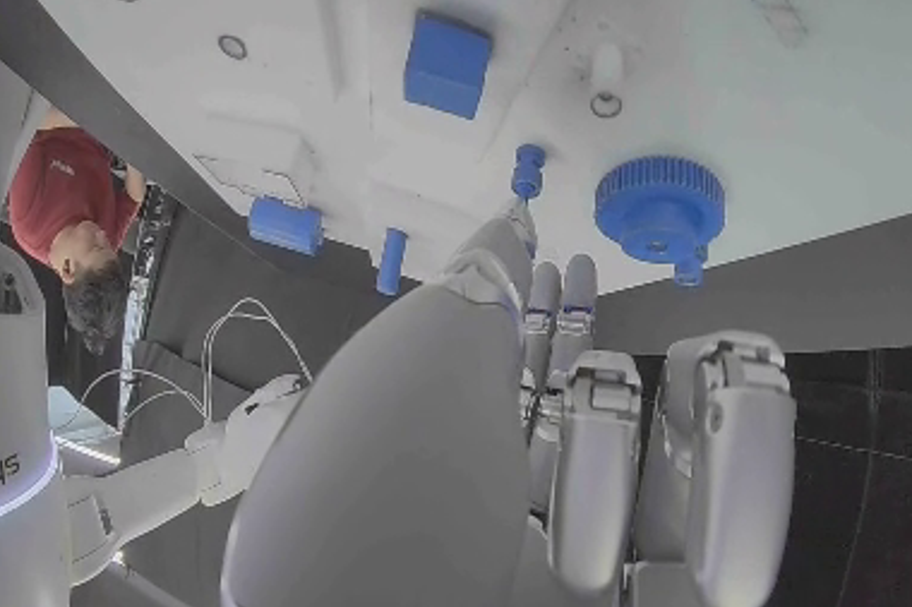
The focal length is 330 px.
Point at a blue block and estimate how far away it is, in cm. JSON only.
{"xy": [445, 70], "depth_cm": 7.7}
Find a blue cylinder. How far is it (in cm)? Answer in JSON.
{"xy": [277, 224], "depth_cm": 24.3}
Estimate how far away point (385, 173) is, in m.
0.183
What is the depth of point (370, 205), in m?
0.202
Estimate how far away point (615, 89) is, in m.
0.075
